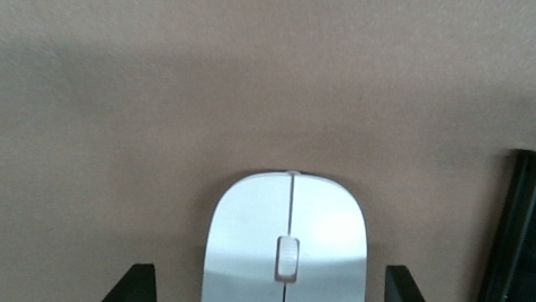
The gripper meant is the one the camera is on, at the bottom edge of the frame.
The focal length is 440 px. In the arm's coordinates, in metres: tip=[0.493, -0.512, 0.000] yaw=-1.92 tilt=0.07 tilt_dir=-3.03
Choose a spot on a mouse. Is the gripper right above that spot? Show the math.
Mouse: at (285, 258)
Going straight down, the gripper lands at: (270, 296)
Error right in the image ≈ 0.006 m
Error up in the image ≈ 0.021 m
Image right, in the arm's axes = (cos(yaw), sin(yaw)) = (cos(-1.92), sin(-1.92)) = (-0.342, -0.940)
Image up, in the arm's axes = (-sin(yaw), cos(yaw)) = (0.940, -0.342)
Move = error right × image right + error up × image up = 0.006 × (-0.342, -0.940) + 0.021 × (0.940, -0.342) = (0.018, -0.013) m
Target = tip + move = (0.493, -0.512) + (0.018, -0.013) = (0.511, -0.525) m
Distance to move = √(0.018² + (-0.013)²) = 0.022 m
Lined up (within 0.02 m)? 0.022 ≥ 0.02, so no
